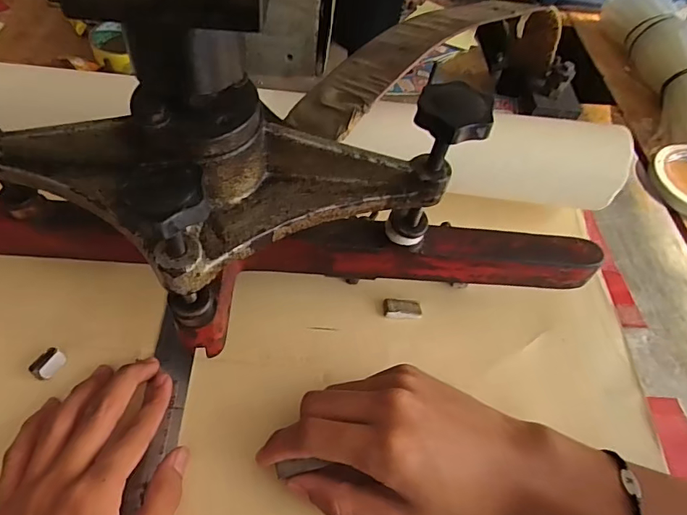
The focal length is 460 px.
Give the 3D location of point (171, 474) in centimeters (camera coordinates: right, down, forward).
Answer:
(-9.6, 12.0, 24.8)

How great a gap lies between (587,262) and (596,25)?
0.479m

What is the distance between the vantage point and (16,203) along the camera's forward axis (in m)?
0.256

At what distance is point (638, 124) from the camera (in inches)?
20.26

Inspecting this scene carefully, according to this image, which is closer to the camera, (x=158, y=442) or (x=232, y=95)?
(x=232, y=95)

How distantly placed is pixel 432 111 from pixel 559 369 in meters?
0.217

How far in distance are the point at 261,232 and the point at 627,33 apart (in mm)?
599

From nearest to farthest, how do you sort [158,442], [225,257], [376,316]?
[225,257], [158,442], [376,316]

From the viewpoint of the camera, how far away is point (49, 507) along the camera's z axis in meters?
0.209

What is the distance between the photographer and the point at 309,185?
0.792ft

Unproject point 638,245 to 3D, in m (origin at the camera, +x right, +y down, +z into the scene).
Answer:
(0.243, -0.010, 0.411)

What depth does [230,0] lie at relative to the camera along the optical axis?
14.7 cm

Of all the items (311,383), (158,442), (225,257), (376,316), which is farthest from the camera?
(376,316)

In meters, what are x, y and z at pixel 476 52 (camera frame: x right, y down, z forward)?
(0.159, -0.250, 0.572)

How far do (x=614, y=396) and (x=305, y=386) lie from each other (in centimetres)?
20.6

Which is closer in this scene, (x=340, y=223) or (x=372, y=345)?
(x=340, y=223)

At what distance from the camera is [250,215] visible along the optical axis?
22.5 cm

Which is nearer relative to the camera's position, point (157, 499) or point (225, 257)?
point (225, 257)

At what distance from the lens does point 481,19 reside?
362 millimetres

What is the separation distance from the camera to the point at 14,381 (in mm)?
273

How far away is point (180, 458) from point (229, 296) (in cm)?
9.7

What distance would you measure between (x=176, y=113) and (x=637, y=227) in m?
0.400

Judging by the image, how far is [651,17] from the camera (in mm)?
583
